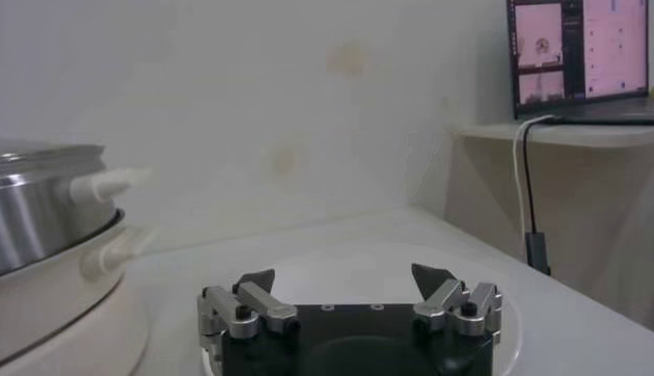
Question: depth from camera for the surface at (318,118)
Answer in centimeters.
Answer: Its depth is about 69.1 cm.

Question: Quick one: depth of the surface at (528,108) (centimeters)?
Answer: It's 69.9 cm away.

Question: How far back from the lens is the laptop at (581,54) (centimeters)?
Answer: It's roughly 72.7 cm from the lens.

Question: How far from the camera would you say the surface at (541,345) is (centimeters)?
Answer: Maybe 30.8 cm.

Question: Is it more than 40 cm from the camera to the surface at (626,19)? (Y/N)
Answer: Y.

